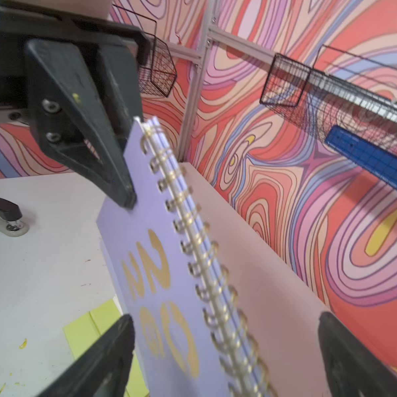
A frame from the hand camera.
Q1. From the jaws, how far left or right is the calendar at (159,275)? Tell me briefly.
A1. Close to 4.0 cm to the left.

Q2. From the tips of the fingers, how far forward along the approach axis is the calendar at (159,275)? Tell me briefly.
A2. 3.1 cm from the fingertips.

